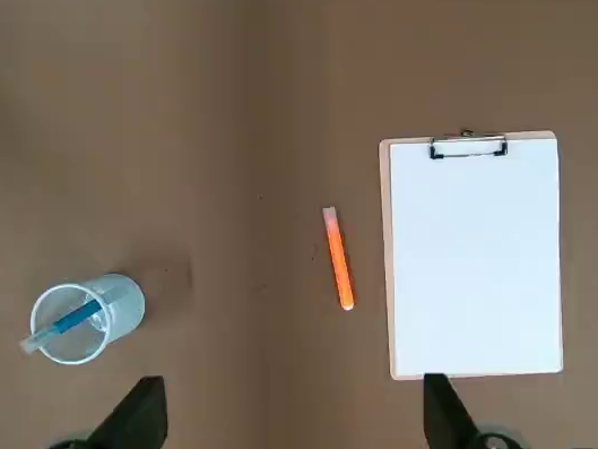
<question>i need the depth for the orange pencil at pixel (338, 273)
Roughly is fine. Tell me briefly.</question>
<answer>Close to 56 centimeters.</answer>
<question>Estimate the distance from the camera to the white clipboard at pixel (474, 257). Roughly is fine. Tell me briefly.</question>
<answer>55 centimeters, roughly.</answer>
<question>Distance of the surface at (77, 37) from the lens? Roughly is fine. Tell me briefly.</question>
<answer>58 centimeters.</answer>
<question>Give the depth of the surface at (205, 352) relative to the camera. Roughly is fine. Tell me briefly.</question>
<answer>Roughly 58 centimeters.</answer>
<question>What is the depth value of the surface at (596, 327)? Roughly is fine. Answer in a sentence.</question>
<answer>That's 54 centimeters.</answer>
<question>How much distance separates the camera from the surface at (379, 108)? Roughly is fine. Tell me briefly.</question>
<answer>Somewhere near 55 centimeters.</answer>
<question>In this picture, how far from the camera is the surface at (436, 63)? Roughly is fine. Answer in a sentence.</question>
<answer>The surface at (436, 63) sits about 55 centimeters away.</answer>
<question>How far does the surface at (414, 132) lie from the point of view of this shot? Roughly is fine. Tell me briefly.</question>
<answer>Close to 55 centimeters.</answer>
